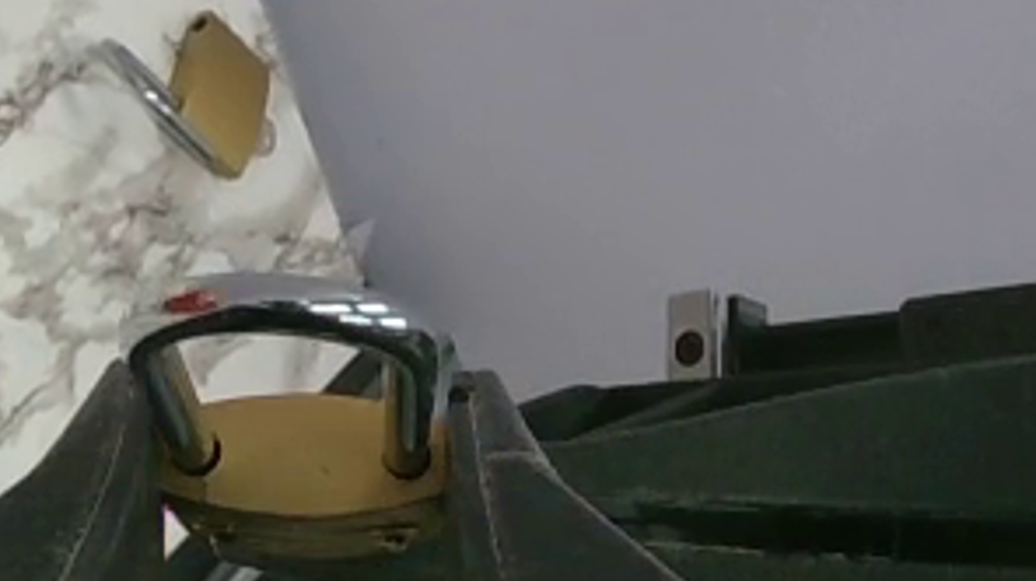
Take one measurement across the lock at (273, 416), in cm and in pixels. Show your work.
Real span ≈ 2.7 cm
Opposite edges: (152, 416), (442, 416)
Apparent span = 442 - 152 = 290 px
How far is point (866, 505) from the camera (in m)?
0.16
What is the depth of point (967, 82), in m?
0.64
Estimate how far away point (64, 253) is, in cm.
56.9
